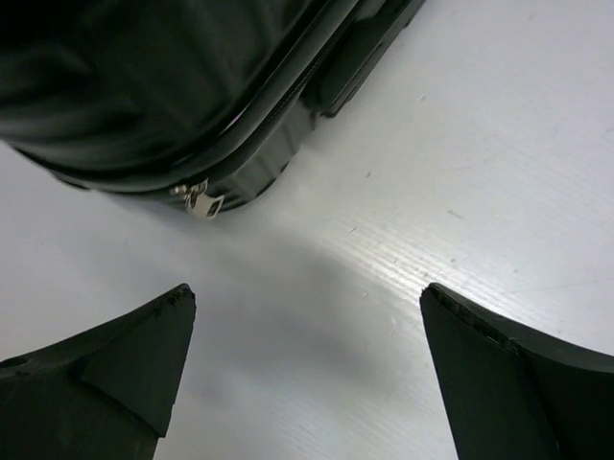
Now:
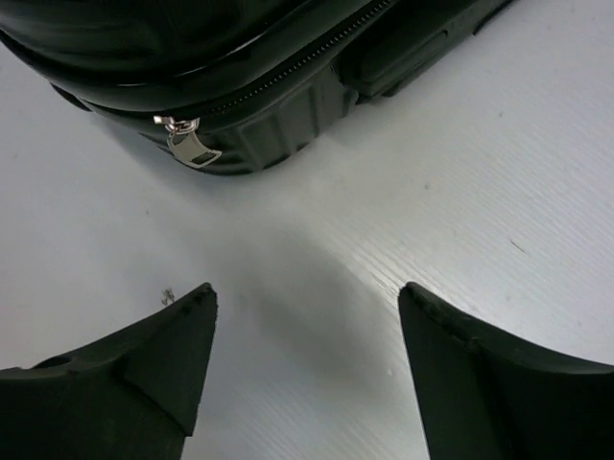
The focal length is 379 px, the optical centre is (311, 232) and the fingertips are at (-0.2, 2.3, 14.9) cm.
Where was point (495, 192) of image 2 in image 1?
[430, 169]
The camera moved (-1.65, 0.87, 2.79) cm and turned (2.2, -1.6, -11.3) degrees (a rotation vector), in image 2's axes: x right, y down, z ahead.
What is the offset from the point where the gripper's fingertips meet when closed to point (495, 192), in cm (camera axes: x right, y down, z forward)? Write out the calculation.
Match in image 1: (430, 169)
Lens distortion: small
With the camera's turn undone = (430, 169) rotated by (-2.2, 1.6, 11.3) degrees = (450, 209)
Parallax in x = 450 − 495 = -45 px
Pixels from centre = 450 − 311 = 139 px
Depth = (focal length × move right − pixels from centre × move ahead) ÷ parallax = (379 × (-1.65) − 139 × 2.79) ÷ (-45) = (-625.35 − 387.81) ÷ (-45) = -1013.16 ÷ (-45) = 22.5 cm
Right of the camera = (x − centre x) × depth ÷ focal length = (495 − 311) × 22.5 ÷ 379 = 10.9 cm
Down from the camera = (y − centre y) × depth ÷ focal length = (192 − 232) × 22.5 ÷ 379 = -2.4 cm
Offset = (right, down, depth) − fingertips = (10.9, -2.4, 22.5) − (-0.2, 2.3, 14.9) = (11.1, -4.7, 7.6) cm
Between the fingers? no
